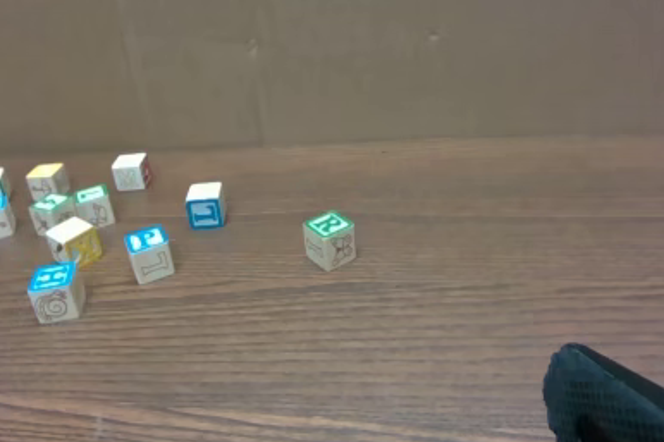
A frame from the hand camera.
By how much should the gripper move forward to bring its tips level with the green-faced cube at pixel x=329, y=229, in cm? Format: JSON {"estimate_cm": 28.8}
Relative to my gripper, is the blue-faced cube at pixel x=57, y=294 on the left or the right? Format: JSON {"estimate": "left"}
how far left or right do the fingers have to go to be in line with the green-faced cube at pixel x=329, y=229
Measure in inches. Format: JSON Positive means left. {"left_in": -1.3}
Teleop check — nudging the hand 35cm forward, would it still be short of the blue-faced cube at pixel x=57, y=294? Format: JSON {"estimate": false}
